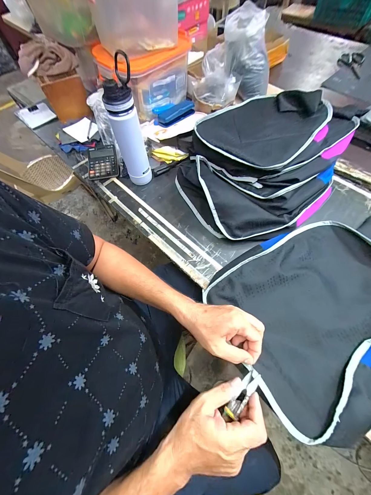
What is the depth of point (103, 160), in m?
0.641
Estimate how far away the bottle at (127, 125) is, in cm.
50.7
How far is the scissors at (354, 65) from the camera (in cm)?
83.9
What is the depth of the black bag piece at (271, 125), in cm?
56.5
